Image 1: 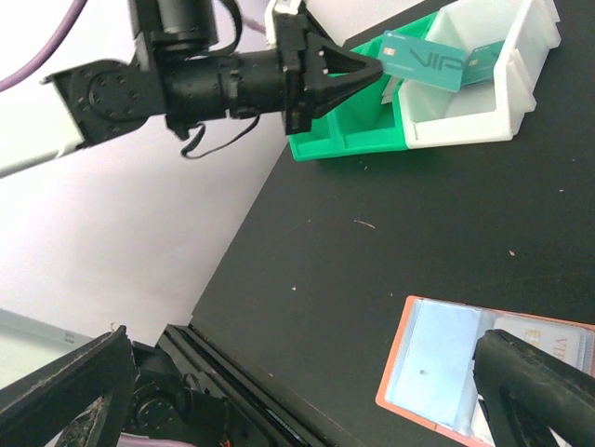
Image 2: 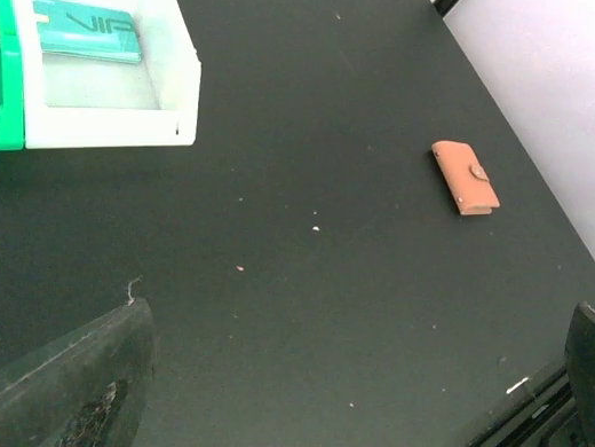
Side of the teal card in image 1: right.
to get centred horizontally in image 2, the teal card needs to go right.
